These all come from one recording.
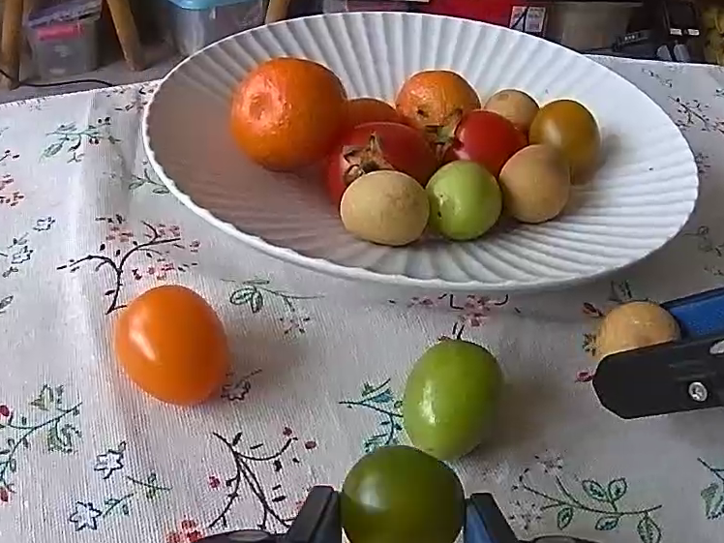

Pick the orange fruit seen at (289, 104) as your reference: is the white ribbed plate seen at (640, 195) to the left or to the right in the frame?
right

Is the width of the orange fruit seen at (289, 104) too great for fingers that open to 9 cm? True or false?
false

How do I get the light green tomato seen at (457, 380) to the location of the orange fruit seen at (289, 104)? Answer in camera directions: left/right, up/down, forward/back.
left: 5.2 cm, then up: 9.0 cm, then forward: 4.4 cm

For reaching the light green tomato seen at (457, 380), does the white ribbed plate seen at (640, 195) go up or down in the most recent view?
down

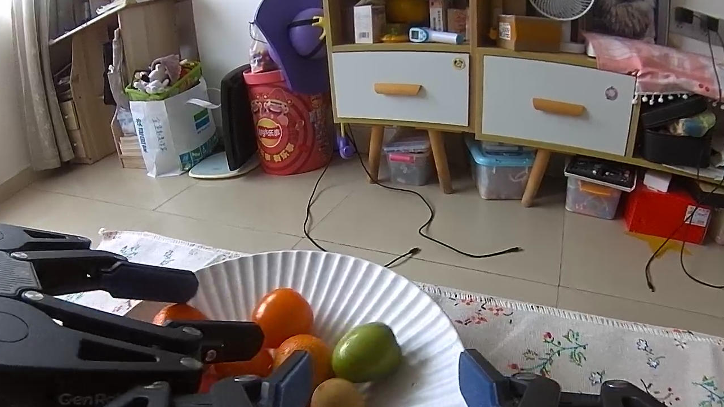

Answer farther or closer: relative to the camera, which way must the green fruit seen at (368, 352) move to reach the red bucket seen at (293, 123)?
farther

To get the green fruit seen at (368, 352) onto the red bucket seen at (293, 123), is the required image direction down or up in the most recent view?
up

